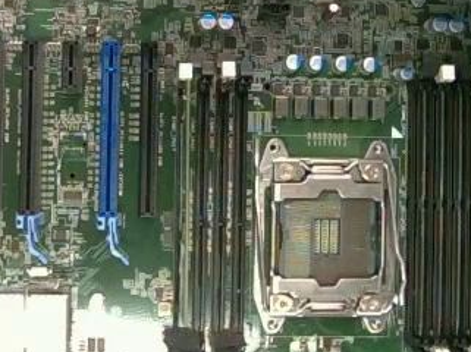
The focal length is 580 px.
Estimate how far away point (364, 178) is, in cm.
30.7
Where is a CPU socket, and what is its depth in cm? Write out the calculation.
Pixel: (327, 253)
Opposite edges: (325, 158), (330, 315)
Size in the image = sqrt((330 - 325)^2 + (315 - 158)^2) = 157 px
Real size: about 8.3 cm
Depth = focal length * real size / size in the image = 580 * 8.3 / 157 = 30.7 cm
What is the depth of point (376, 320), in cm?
31.1
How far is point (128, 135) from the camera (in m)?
0.309
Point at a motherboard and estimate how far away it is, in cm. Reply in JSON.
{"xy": [144, 150], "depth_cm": 30.7}
